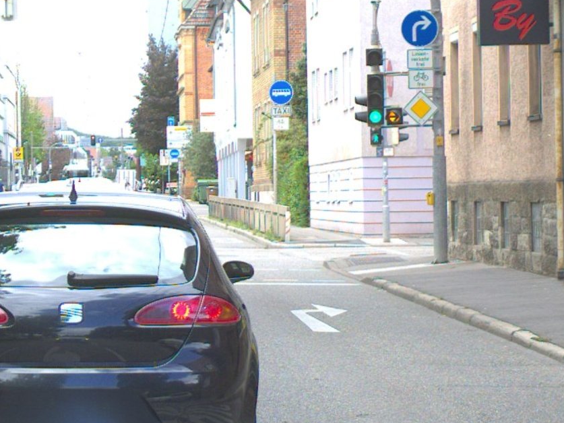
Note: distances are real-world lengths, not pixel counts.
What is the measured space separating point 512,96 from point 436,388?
1773cm

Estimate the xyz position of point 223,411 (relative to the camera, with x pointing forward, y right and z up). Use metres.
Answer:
(10.11, -0.26, -0.87)

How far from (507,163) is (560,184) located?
4288mm

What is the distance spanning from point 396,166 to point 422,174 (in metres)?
0.63

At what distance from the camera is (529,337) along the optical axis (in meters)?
22.1

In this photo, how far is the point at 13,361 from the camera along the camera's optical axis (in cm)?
998

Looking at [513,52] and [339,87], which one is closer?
[513,52]

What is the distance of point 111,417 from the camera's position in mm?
9963

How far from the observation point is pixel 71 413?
389 inches

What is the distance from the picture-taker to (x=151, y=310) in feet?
32.9

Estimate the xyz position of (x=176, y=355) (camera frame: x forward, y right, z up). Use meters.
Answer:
(10.06, -0.46, -0.62)

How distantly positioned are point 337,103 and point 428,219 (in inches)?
431

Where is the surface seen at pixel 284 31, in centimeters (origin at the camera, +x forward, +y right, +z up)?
(8006, 8, 619)

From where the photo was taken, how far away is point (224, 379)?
1011 cm

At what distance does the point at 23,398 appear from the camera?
32.4 ft

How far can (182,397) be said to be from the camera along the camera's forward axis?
32.7 feet

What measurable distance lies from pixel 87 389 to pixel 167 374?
366 mm

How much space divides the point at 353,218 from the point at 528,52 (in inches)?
992

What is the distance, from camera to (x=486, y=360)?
20.2 metres
